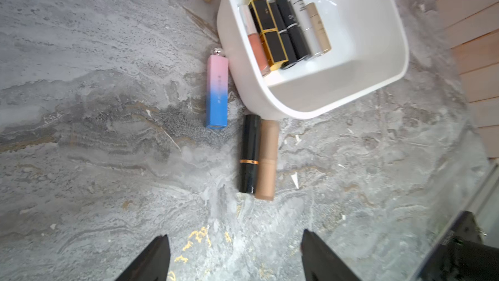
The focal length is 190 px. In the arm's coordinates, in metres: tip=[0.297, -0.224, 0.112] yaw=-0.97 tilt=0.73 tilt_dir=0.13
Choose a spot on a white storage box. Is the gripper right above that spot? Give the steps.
White storage box: at (366, 60)
Going straight down, the gripper lands at: (199, 206)
Error right in the picture ≈ 0.241 m
Error up in the picture ≈ 0.182 m
Picture right, in the arm's axes = (cos(yaw), sin(yaw)) = (cos(-0.97), sin(-0.97)) = (0.565, -0.825)
Picture up, in the arm's axes = (-sin(yaw), cos(yaw)) = (0.825, 0.565)
Move = error right * picture right + error up * picture up = 0.241 * (0.565, -0.825) + 0.182 * (0.825, 0.565) = (0.286, -0.096) m
New position = tip + move = (0.297, -0.224) + (0.286, -0.096) = (0.583, -0.320) m
Length of the move = sqrt(0.286^2 + (-0.096)^2) = 0.302 m
Lined up (within 0.02 m)? 0.302 >= 0.02, so no
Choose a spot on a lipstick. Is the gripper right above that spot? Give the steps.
Lipstick: at (252, 119)
Going straight down, the gripper lands at: (199, 206)
Error right in the picture ≈ 0.052 m
Error up in the picture ≈ 0.082 m
Picture right, in the arm's axes = (cos(yaw), sin(yaw)) = (cos(-0.97), sin(-0.97)) = (0.565, -0.825)
Picture up, in the arm's axes = (-sin(yaw), cos(yaw)) = (0.825, 0.565)
Move = error right * picture right + error up * picture up = 0.052 * (0.565, -0.825) + 0.082 * (0.825, 0.565) = (0.097, 0.003) m
New position = tip + move = (0.297, -0.224) + (0.097, 0.003) = (0.394, -0.221) m
Length of the move = sqrt(0.097^2 + 0.003^2) = 0.097 m
Lined up (within 0.02 m)? 0.097 >= 0.02, so no
